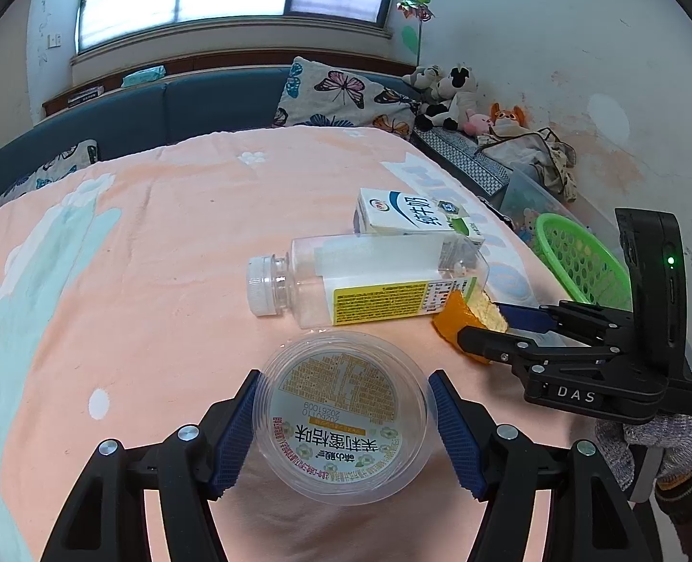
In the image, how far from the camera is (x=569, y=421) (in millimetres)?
170

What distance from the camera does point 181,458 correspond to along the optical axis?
0.058m

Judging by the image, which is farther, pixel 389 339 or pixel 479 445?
pixel 389 339

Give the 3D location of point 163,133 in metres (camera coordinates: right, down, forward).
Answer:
(-0.715, -0.594, 0.897)

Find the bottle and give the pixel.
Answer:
(370, 280)

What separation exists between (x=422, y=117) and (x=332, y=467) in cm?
141.9

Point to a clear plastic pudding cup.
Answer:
(340, 415)

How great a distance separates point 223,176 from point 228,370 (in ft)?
0.850

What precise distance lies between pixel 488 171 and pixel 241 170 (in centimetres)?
95.8

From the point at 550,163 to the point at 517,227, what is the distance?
0.306 metres

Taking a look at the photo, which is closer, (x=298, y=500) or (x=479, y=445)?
(x=479, y=445)

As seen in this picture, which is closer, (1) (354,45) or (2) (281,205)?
(2) (281,205)

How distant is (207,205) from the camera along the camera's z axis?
0.283m

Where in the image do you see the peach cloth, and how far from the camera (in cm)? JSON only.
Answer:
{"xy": [153, 261], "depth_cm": 21.8}

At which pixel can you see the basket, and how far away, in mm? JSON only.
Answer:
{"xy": [581, 261], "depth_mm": 433}

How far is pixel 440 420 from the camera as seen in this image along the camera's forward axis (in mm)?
98

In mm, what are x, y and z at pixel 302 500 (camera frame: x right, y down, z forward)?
(-22, 113, 121)

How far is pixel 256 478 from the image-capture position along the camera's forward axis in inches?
4.94

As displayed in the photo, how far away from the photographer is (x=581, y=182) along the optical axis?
792 mm

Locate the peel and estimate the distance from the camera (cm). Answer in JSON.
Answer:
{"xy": [451, 319], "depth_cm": 20.0}

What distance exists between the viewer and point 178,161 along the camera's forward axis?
0.349 m

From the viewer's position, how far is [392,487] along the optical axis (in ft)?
0.299
